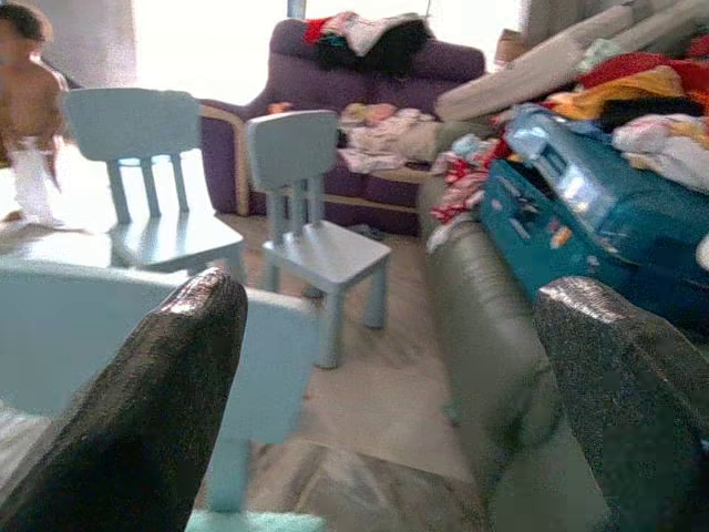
1. The surface at <607, 104> from the surface at <160, 255>, distance (cm)?
about 97.5 cm
2. Report the depth value at the surface at <194, 297>. I need it in cm.
about 8.2 cm
3. Can you tell how far the surface at <342, 483> is from the camera (cm)?
about 90.1 cm
4. Camera distance of the surface at <607, 104> (cm)?
about 81.7 cm
5. Could you estimate how far the surface at <455, 329> is from the camera (cm)?
about 96.3 cm
6. From the camera, how far is the surface at <358, 268> (cm)?
about 110.6 cm
